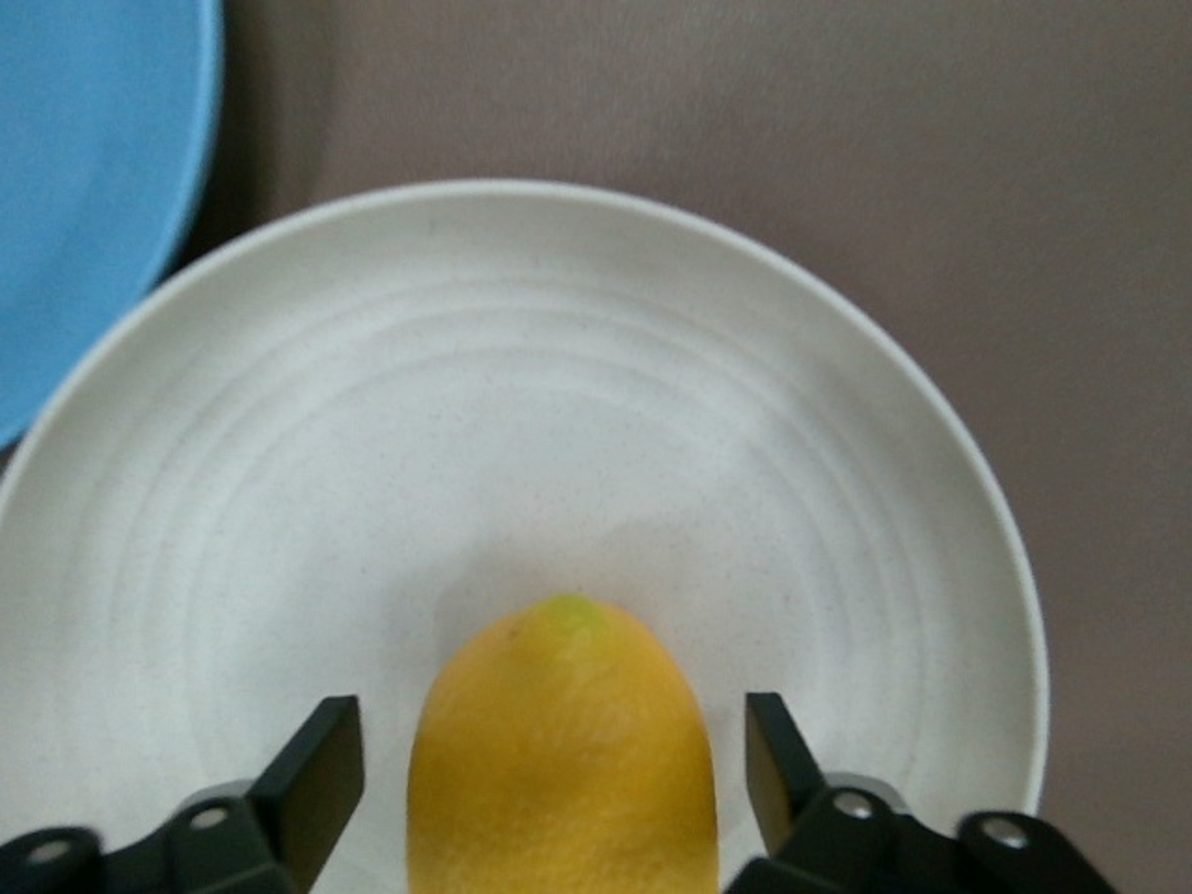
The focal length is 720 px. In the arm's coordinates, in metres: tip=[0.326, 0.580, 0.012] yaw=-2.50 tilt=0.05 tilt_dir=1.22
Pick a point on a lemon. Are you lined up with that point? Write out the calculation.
Lemon: at (561, 762)
Where the gripper would land: (553, 712)
Offset right in the image ~ 0.006 m
Offset up in the image ~ 0.013 m (measured parallel to the ground, though from here the point appears below the landing spot)
Image right, in the arm's axes = (cos(yaw), sin(yaw)) = (cos(-2.50), sin(-2.50)) = (-0.801, -0.598)
Image up, in the arm's axes = (-sin(yaw), cos(yaw)) = (0.598, -0.801)
Move = offset right * image right + offset up * image up = 0.006 * (-0.801, -0.598) + 0.013 * (0.598, -0.801) = (0.003, -0.014) m
New position = tip + move = (0.326, 0.580) + (0.003, -0.014) = (0.329, 0.566) m
Length of the move = sqrt(0.003**2 + (-0.014)**2) = 0.014 m
Lined up (within 0.02 m)? 0.014 < 0.02, so yes
